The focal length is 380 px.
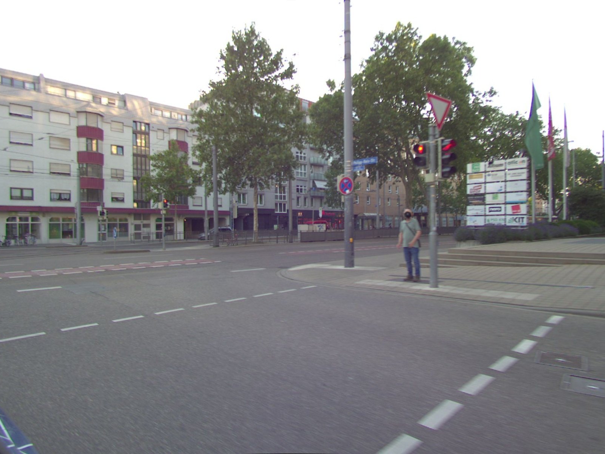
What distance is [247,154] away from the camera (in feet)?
87.8

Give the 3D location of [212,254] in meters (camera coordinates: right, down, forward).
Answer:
(-4.83, 1.45, 20.16)

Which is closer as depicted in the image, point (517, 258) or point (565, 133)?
point (517, 258)

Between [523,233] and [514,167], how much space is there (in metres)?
2.87

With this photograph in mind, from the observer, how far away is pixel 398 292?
822cm

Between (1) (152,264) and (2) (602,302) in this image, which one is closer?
(2) (602,302)

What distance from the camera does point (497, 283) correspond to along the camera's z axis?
340 inches

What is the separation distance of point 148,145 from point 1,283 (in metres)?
40.3

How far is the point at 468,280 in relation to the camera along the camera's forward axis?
30.4 ft

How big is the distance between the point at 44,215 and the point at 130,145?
1231cm

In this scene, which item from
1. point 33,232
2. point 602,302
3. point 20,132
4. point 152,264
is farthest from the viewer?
point 33,232

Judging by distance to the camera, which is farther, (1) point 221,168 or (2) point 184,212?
(2) point 184,212

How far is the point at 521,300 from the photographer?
6.69m

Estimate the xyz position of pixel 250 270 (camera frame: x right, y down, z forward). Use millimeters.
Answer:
(-1941, 1574, 14099)

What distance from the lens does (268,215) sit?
2415 inches

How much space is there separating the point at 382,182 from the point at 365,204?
3260cm

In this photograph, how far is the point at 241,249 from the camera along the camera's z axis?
24.4 meters

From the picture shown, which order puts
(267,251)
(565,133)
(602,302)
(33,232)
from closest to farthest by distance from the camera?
(602,302) → (267,251) → (565,133) → (33,232)

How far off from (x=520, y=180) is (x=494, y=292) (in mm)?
11163

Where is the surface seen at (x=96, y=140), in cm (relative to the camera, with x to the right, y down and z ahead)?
(-2342, -952, 4228)

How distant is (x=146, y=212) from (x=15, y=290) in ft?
128

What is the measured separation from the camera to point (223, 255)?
19.5 m

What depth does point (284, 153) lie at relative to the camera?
23839mm
